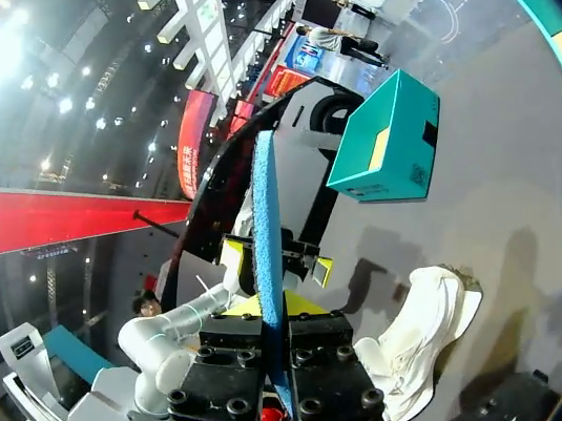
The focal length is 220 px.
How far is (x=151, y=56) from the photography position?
14.061 feet

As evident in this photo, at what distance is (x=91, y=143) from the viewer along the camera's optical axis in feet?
12.484

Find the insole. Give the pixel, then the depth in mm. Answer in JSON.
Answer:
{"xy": [266, 232], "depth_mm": 87}

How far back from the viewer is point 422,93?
0.424 meters

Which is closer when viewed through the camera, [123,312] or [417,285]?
[417,285]

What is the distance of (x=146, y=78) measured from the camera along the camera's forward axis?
4547mm

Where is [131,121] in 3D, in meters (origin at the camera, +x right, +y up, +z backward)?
(-4.102, 2.492, -4.795)

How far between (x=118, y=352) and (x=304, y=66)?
39.492 ft

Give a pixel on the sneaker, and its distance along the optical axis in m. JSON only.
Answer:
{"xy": [418, 327], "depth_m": 0.220}

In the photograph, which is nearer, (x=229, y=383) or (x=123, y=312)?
(x=229, y=383)

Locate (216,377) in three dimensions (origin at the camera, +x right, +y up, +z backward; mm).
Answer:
(-22, -58, -59)

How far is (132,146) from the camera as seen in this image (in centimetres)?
520.8

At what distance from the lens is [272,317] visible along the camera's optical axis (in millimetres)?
86

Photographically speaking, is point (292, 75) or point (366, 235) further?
point (292, 75)

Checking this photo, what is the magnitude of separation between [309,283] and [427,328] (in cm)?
78.4

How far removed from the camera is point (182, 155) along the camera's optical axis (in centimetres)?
650.8

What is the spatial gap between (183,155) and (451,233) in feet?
23.964

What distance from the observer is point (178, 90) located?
19.635ft

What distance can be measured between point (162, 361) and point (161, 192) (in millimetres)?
7639
